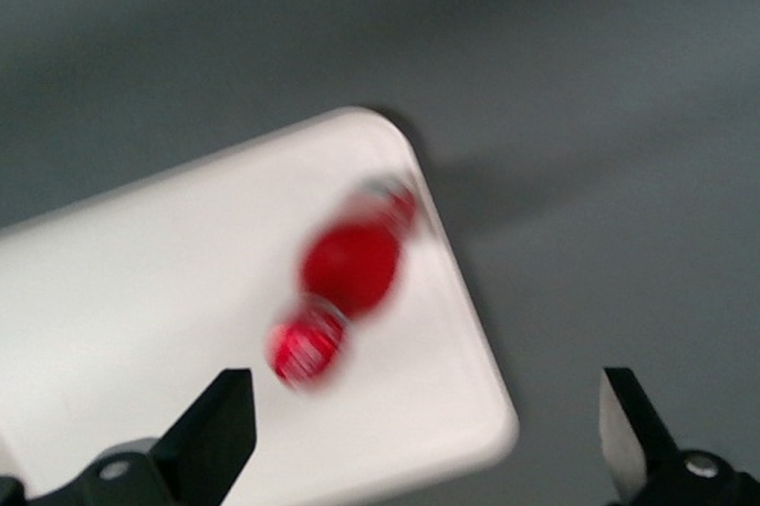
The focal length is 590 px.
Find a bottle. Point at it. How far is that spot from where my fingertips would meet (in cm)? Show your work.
Where the fingertips would meet: pixel (421, 380), depth ≈ 15.5 cm
Bottle: pixel (350, 262), depth ≈ 27.3 cm
Ahead = object depth − fingertip depth = 27.3 − 15.5 = 11.8 cm
Right of the fingertips ≈ -4.0 cm
Down from the fingertips ≈ -1.4 cm
Distance = √(ahead² + right² + down²) = √(11.8² + (-4.0)² + (-1.4)²) = 12.5 cm
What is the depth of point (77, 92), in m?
0.374
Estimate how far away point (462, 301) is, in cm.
40.3
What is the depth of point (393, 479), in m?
0.436
